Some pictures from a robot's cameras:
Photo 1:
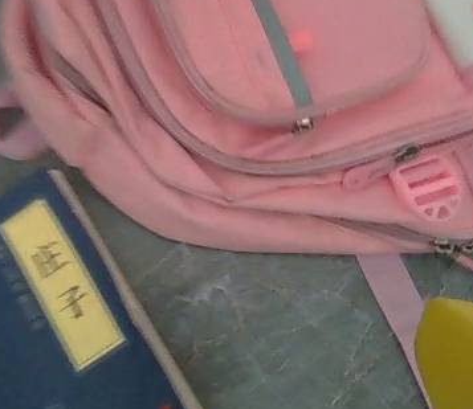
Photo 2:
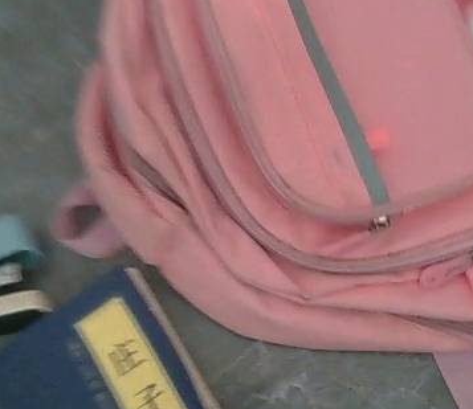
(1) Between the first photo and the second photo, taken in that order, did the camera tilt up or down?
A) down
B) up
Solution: B)
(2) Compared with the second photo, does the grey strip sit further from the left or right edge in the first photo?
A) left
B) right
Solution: B)
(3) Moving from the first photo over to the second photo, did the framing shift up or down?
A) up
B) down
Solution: A)
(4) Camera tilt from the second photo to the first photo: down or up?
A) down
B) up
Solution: A)
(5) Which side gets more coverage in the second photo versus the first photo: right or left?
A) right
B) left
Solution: B)
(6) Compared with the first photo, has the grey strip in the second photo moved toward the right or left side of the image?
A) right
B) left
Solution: A)
